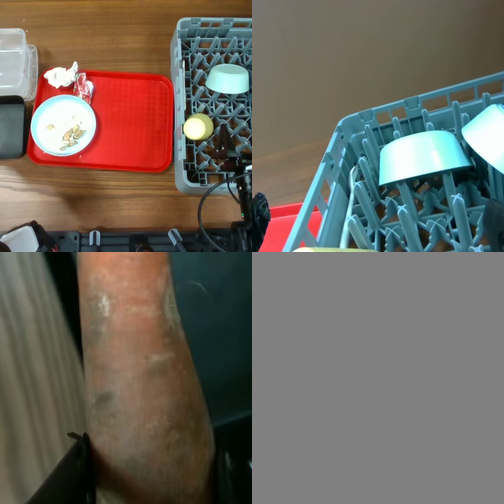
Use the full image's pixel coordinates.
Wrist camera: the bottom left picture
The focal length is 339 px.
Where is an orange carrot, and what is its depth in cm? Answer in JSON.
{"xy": [135, 306], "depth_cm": 9.2}
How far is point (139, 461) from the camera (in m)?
0.082
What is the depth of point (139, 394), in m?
0.086
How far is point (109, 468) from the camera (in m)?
0.084
